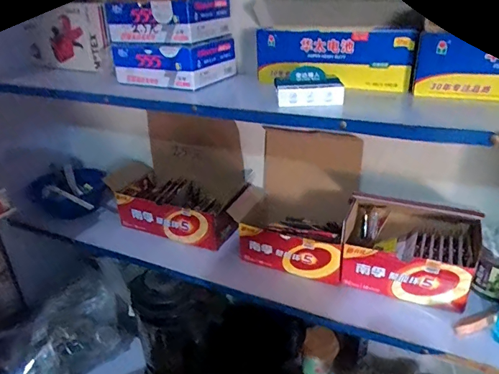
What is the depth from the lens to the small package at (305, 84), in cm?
56.8
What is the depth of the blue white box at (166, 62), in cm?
73.5
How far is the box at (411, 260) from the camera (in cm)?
68.7
